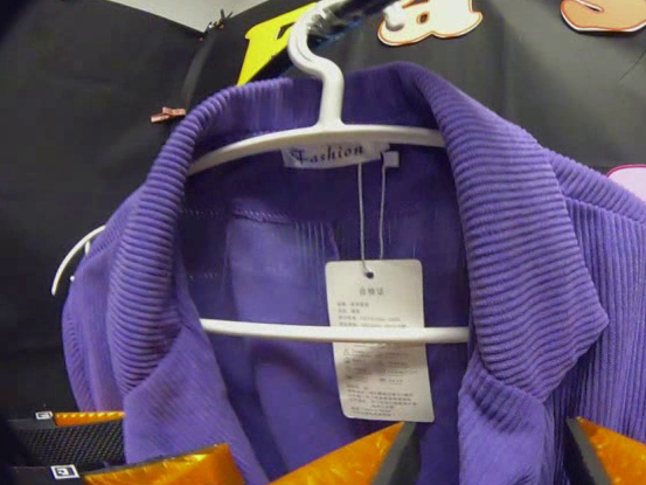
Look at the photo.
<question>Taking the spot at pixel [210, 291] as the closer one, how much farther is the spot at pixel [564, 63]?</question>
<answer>0.278 m</answer>
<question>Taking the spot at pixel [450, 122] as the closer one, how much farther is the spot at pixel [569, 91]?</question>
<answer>0.346 m</answer>
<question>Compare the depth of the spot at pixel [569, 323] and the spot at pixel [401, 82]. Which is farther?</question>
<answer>The spot at pixel [401, 82]</answer>
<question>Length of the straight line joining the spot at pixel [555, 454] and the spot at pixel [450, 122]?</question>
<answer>0.153 m</answer>
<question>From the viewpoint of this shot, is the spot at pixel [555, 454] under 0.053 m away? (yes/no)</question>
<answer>No</answer>
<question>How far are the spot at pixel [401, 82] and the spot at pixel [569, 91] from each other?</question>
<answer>0.522 m</answer>
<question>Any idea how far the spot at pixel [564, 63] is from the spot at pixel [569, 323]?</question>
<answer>0.609 m</answer>
